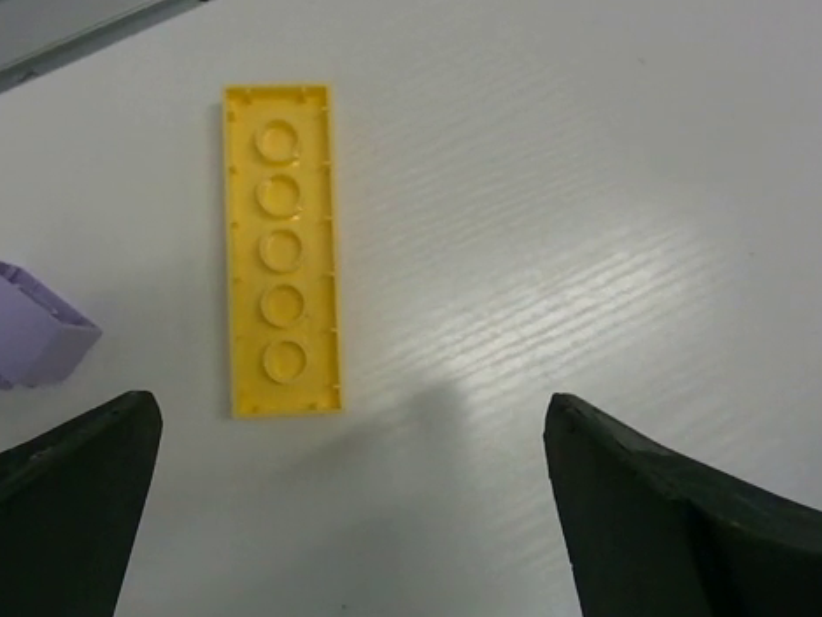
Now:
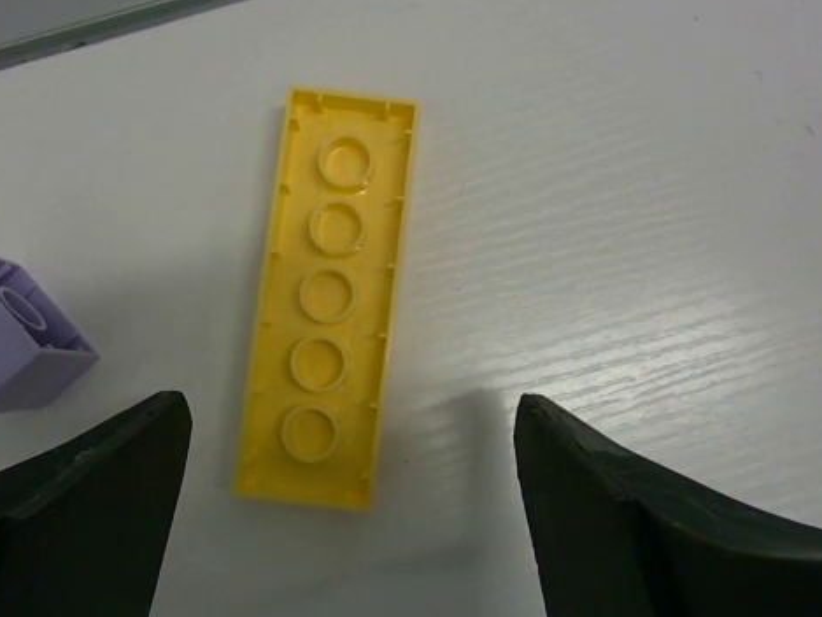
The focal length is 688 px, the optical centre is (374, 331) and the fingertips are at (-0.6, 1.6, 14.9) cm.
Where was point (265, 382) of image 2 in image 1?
[243, 325]
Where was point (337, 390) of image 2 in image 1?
[301, 323]
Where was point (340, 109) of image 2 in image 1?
[266, 98]
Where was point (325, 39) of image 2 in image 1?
[243, 41]
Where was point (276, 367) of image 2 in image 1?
[250, 311]
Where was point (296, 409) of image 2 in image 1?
[271, 345]
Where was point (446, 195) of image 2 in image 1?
[363, 155]
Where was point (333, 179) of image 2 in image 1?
[270, 156]
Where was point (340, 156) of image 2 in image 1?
[273, 136]
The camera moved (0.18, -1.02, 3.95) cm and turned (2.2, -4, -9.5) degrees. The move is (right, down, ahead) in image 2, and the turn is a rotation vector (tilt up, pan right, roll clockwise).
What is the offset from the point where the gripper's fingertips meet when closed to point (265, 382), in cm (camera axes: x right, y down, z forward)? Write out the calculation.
Match in image 1: (243, 325)
Lens distortion: small
With the camera's turn undone = (243, 325) rotated by (-2.2, 4, 9.5) degrees = (293, 334)
Disparity in y = 334 − 382 = -48 px
Pixels from centre = 334 − 331 = 3 px
Depth = (focal length × move down − pixels from centre × move ahead) / disparity = (688 × (-1.02) − 3 × 3.95) / (-48) = (-701.76 − 11.85) / (-48) = -713.61 / (-48) = 14.9 cm
Right of the camera = (x − centre x) × depth / focal length = (265 − 374) × 14.9 / 688 = -2.4 cm
Down from the camera = (y − centre y) × depth / focal length = (382 − 331) × 14.9 / 688 = 1.1 cm
From the fingertips = (right, down, depth) − fingertips = (-2.4, 1.1, 14.9) − (-0.6, 1.6, 14.9) = (-1.8, -0.5, 0.0) cm
Between the fingers? yes
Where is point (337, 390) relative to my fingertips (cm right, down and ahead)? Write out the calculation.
Match in image 1: (301, 323)
Lens distortion: small
With the camera's turn undone = (301, 323) rotated by (-2.2, 4, 9.5) degrees = (349, 341)
Disparity in y = 341 − 390 = -49 px
Pixels from centre = 341 − 331 = 10 px
Depth = (focal length × move down − pixels from centre × move ahead) / disparity = (688 × (-1.02) − 10 × 3.95) / (-49) = (-701.76 − 39.5) / (-49) = -741.26 / (-49) = 15.1 cm
Right of the camera = (x − centre x) × depth / focal length = (337 − 374) × 15.1 / 688 = -0.8 cm
Down from the camera = (y − centre y) × depth / focal length = (390 − 331) × 15.1 / 688 = 1.3 cm
From the fingertips = (right, down, depth) − fingertips = (-0.8, 1.3, 15.1) − (-0.6, 1.6, 14.9) = (-0.2, -0.3, 0.2) cm
Between the fingers? yes
